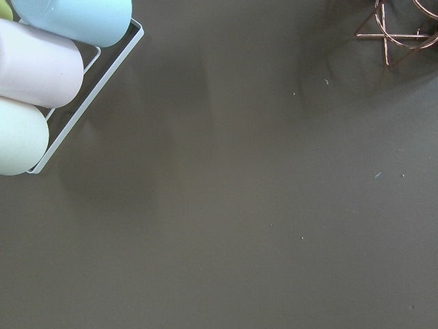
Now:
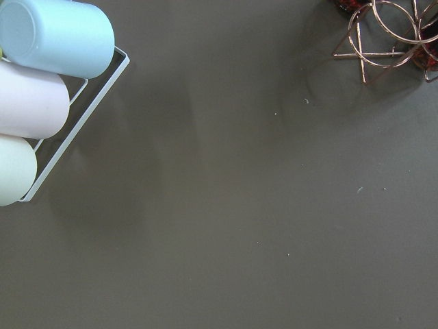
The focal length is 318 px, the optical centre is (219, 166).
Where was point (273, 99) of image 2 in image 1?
[291, 78]
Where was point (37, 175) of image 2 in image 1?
[48, 146]
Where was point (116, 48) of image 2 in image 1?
[131, 19]
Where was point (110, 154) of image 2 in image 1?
[122, 129]
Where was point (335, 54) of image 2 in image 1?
[357, 34]
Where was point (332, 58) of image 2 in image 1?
[355, 38]
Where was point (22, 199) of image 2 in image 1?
[31, 171]
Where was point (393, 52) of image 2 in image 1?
[418, 34]
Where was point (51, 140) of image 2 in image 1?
[62, 111]
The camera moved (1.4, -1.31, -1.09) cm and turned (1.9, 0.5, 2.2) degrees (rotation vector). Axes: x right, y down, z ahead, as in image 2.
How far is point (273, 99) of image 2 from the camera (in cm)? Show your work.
In image 1: (291, 78)
Lens distortion: small
Corrected for the turn = (291, 78) rotated by (-1.9, -0.5, -2.2) degrees = (284, 87)
Shift in y = 87 - 99 = -12 px
Pixels from centre = 87 - 166 = -79 px
Depth = (focal length · move down - pixels from centre · move ahead) / shift = (318 · (-1.31) - (-79) · (-1.09)) / (-12) = (-416.58 - 86.11) / (-12) = -502.69 / (-12) = 41.9 cm
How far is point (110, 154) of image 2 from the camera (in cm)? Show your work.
In image 1: (122, 129)
Lens distortion: small
Corrected for the turn = (122, 129) rotated by (-1.9, -0.5, -2.2) degrees = (118, 143)
Shift in y = 143 - 154 = -11 px
Pixels from centre = 143 - 166 = -23 px
Depth = (focal length · move down - pixels from centre · move ahead) / shift = (318 · (-1.31) - (-23) · (-1.09)) / (-11) = (-416.58 - 25.07) / (-11) = -441.65 / (-11) = 40.1 cm
